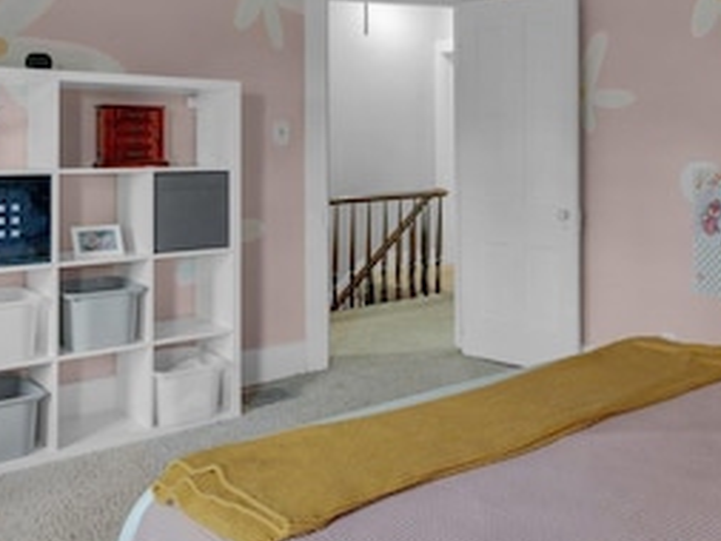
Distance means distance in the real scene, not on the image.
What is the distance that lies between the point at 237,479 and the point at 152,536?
172 mm

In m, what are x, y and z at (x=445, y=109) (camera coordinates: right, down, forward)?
(0.83, -1.55, 8.18)

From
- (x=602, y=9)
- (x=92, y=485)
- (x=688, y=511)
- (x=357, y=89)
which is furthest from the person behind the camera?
(x=357, y=89)

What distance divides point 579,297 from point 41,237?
2.37 meters

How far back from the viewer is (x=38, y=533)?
117 inches

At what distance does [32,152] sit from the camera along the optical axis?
360cm

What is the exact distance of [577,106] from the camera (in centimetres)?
402

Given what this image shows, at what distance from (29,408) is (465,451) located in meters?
2.18

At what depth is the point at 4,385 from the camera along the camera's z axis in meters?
3.72

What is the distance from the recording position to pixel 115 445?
3677 mm

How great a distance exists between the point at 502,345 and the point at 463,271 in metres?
0.46

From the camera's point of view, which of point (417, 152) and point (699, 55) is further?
point (417, 152)

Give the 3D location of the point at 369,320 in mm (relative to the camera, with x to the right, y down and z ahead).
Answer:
(84, 309, 5887)

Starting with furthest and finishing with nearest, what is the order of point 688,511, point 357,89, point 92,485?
point 357,89
point 92,485
point 688,511

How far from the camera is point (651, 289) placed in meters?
3.92

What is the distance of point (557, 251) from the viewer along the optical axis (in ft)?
13.8

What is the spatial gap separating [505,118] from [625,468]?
115 inches

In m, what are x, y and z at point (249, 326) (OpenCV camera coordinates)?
(-0.50, 0.24, 4.38)

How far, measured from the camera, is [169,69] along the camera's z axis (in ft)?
13.0

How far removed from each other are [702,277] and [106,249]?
2500mm

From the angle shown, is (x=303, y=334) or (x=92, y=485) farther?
(x=303, y=334)

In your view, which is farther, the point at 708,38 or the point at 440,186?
the point at 440,186

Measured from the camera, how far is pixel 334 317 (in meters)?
6.02
